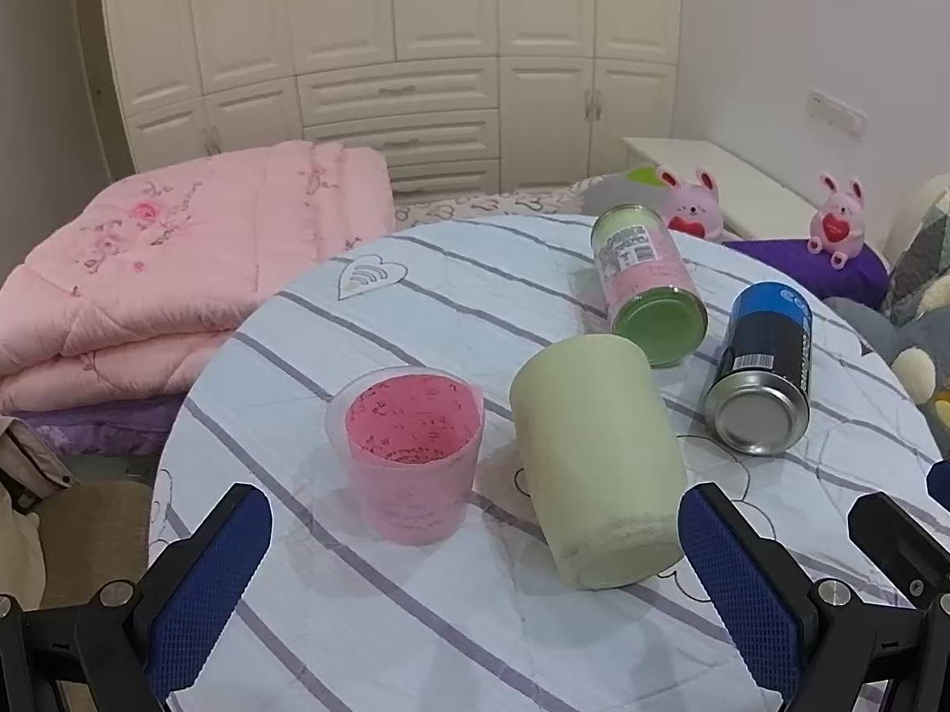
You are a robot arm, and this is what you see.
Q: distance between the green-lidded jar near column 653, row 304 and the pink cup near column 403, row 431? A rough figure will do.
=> ~7 inches.
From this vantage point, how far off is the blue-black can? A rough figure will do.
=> ~9 inches.
